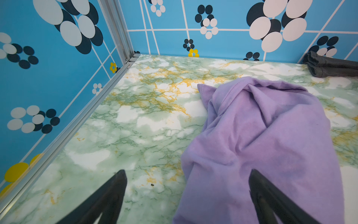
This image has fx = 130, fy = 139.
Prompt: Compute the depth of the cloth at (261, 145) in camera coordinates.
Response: approx. 14.5 cm

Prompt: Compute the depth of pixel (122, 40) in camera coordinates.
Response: approx. 41.1 cm

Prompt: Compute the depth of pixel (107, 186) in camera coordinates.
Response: approx. 7.4 cm

